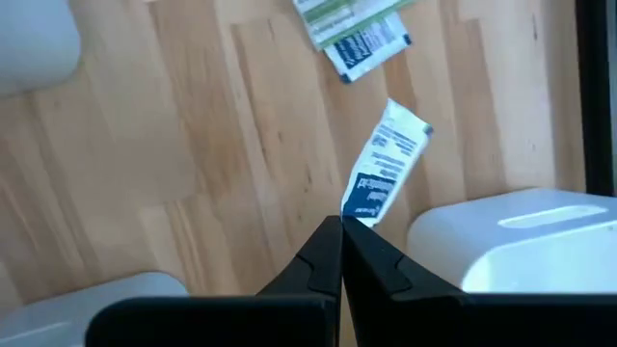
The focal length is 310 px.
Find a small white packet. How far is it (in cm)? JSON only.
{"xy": [364, 48], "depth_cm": 20.7}
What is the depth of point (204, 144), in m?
0.202
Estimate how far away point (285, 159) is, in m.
0.216
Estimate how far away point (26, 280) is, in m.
0.202
